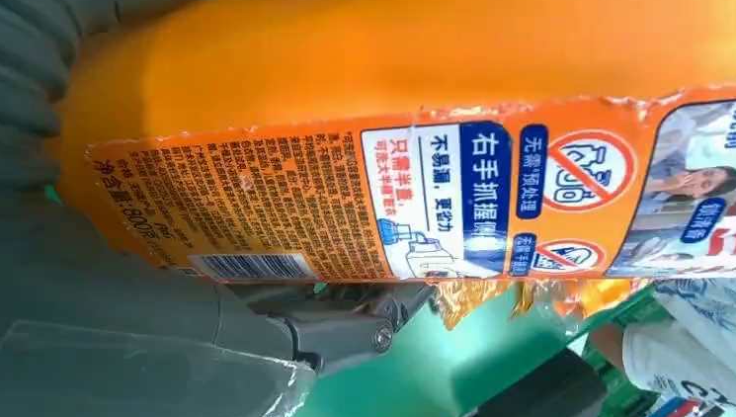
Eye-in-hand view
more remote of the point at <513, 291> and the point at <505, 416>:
The point at <505, 416>
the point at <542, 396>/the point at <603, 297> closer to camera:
The point at <603, 297>
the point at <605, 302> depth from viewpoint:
0.51 m
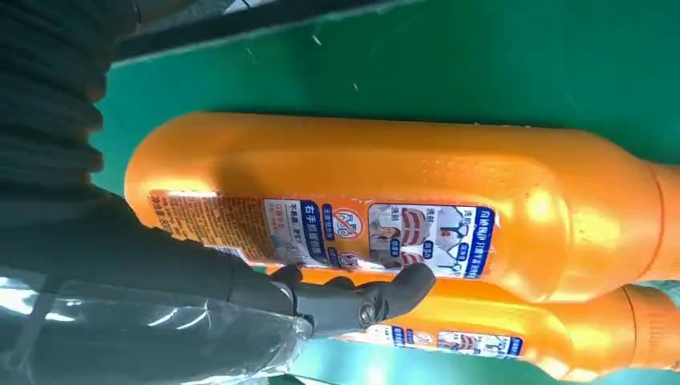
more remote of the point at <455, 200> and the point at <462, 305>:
The point at <462, 305>
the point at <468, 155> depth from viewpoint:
0.15 m
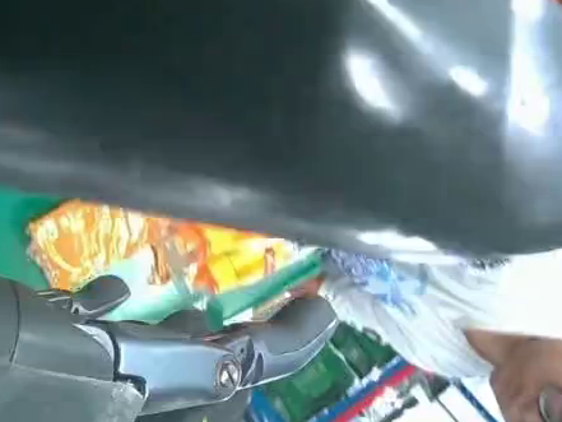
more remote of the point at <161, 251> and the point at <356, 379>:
The point at <356, 379>
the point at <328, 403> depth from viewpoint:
2.89 m
